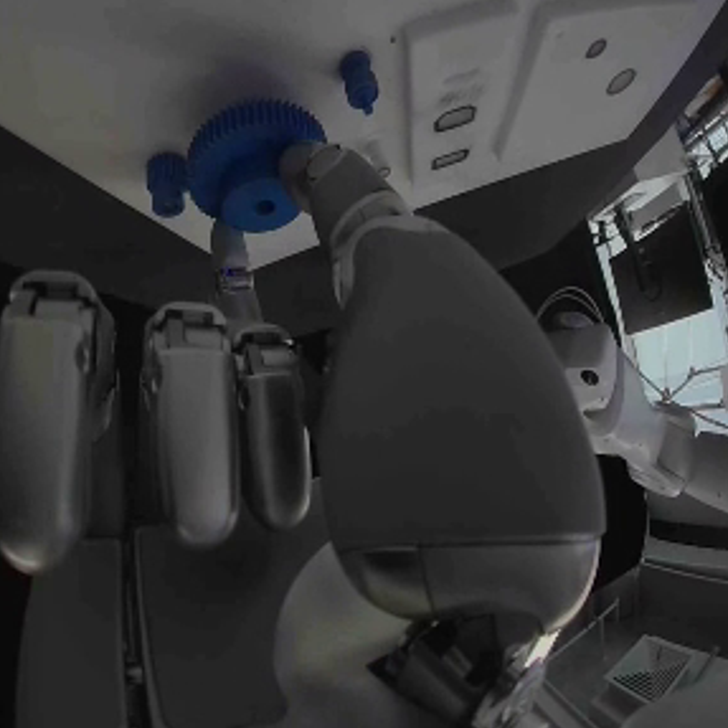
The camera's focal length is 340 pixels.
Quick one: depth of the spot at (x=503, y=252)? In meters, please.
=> Around 0.515 meters.
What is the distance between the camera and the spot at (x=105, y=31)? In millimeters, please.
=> Around 64 millimeters.
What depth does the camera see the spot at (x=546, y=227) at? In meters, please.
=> Around 0.454 meters.
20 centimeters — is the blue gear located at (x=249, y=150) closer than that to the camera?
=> Yep.
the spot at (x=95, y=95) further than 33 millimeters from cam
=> Yep.
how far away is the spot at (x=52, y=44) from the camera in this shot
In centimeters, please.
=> Around 5.7 centimeters.
